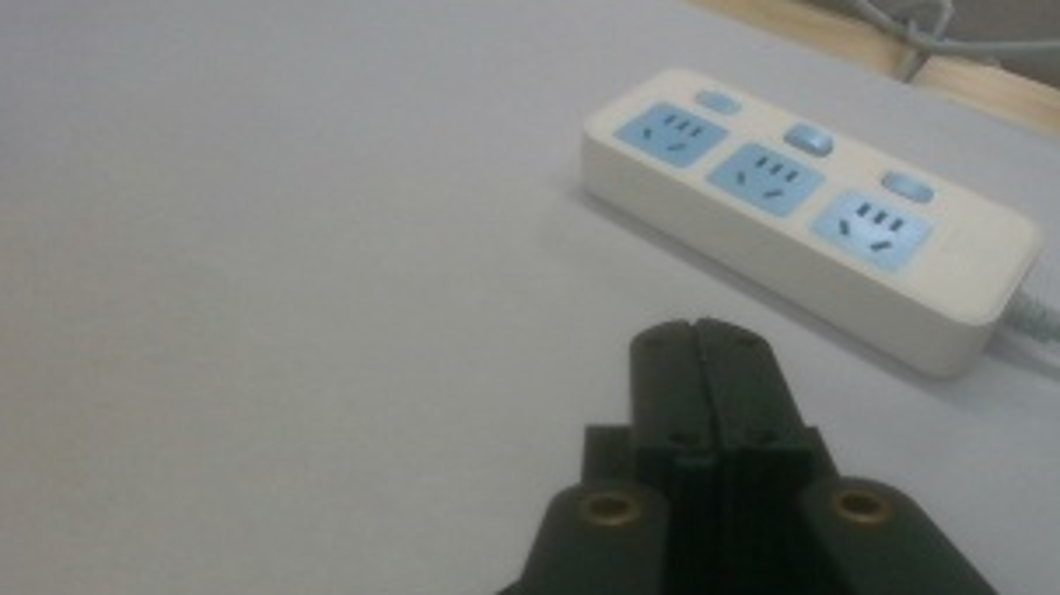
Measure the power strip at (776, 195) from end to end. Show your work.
Physical size ≈ 16.4 cm
Edges: (603, 109), (1003, 309)
Size in pixels = √((1003 − 603)² + (309 − 109)²) = 447 px
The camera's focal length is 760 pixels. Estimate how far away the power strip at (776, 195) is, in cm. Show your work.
Distance = focal length × physical size ÷ size in pixels = 760 × 16.4 ÷ 447 = 27.9 cm
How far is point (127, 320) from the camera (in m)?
0.251
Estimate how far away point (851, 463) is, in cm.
23.2
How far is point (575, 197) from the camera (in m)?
0.311
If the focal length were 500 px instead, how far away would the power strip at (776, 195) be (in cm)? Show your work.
Distance = focal length × physical size ÷ size in pixels = 500 × 16.4 ÷ 447 = 18.3 cm
